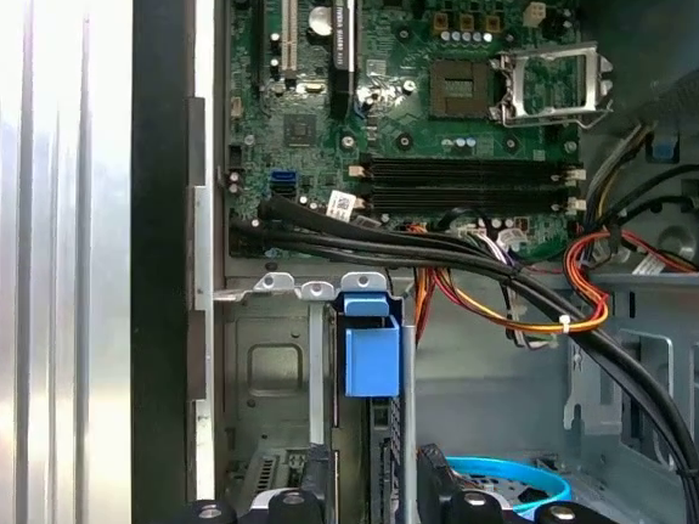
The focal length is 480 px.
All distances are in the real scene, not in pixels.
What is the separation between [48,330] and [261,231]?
0.580 ft

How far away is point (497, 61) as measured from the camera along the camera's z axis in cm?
33.7

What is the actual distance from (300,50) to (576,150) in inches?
8.05

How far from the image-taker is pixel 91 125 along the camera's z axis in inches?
13.11

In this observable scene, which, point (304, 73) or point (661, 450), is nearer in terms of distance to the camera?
point (661, 450)

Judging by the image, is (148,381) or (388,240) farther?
(388,240)

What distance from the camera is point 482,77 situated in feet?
1.104

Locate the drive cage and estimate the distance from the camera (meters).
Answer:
(269, 375), 0.334 meters

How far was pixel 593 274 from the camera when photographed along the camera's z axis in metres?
0.315

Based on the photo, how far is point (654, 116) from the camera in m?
0.314

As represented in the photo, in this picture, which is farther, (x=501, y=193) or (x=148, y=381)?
(x=501, y=193)

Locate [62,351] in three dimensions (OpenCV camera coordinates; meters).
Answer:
(-0.198, 0.062, 0.326)

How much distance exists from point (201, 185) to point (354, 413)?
10.5 centimetres

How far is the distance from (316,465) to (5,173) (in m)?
0.321

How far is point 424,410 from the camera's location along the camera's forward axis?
34.5cm

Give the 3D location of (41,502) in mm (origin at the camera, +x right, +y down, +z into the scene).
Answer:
(-213, 166, 324)

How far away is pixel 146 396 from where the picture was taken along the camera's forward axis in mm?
162

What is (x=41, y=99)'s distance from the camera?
13.06 inches

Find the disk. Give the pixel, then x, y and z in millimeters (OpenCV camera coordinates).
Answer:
(373, 455), at (10, 77, 189)
